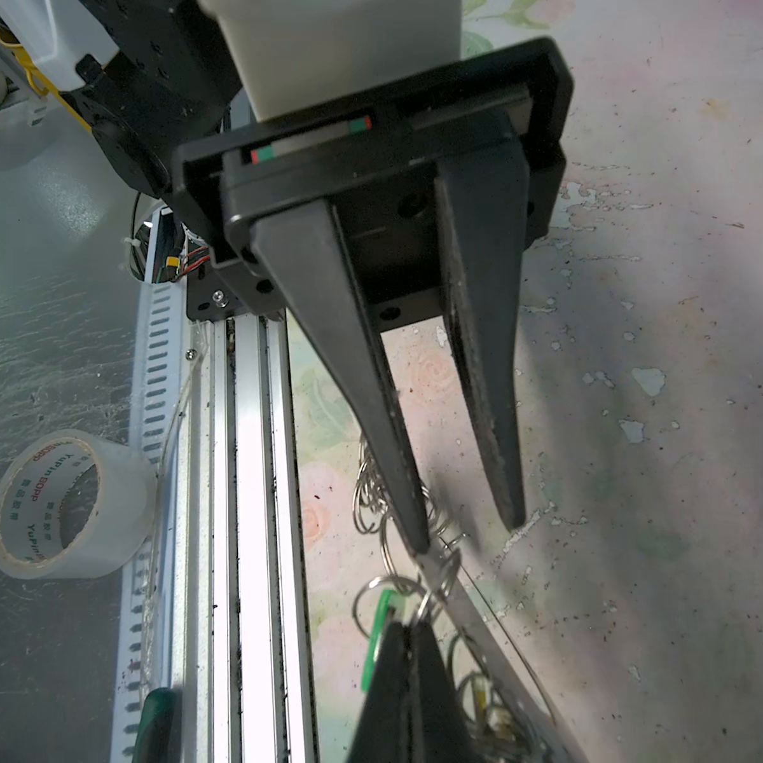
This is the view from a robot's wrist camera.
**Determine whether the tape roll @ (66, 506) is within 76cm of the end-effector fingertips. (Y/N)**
Y

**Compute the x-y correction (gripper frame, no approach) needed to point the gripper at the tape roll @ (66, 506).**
left by 25.9cm / down by 13.2cm

